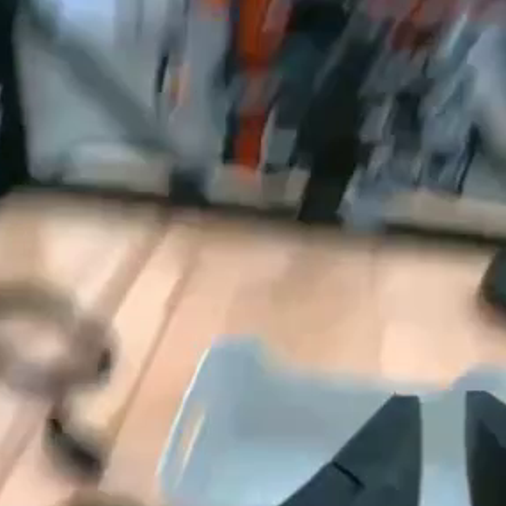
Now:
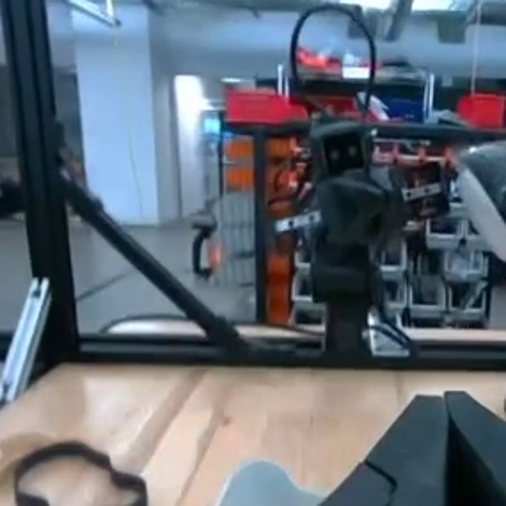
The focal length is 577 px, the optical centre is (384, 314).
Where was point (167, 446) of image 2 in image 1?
[134, 300]
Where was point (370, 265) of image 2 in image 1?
[358, 127]
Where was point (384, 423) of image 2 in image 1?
[357, 298]
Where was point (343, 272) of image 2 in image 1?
[328, 131]
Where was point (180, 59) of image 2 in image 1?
out of view
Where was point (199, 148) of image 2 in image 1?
out of view
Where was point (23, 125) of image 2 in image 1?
out of view
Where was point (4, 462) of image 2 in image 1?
out of view
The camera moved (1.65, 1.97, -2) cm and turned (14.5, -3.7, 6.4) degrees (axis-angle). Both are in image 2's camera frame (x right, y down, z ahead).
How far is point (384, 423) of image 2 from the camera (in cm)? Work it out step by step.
Same point in image 1: (357, 298)
Lens distortion: small
With the camera's turn undone = (357, 298) rotated by (-14.5, 3.7, -6.4) degrees = (401, 447)
Parallax in y = 447 - 423 = 24 px
Pixels from centre = 447 - 314 = 133 px
Depth = (focal length × move down - pixels from centre × move ahead) / parallax = (577 × 1.97 - 133 × (-2)) / 24 = (1136.69 - (-266)) / 24 = 1402.69 / 24 = 58.4 cm
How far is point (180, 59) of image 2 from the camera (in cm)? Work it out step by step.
Same point in image 1: out of view, so can't triangulate
Depth ≈ 486.7 cm
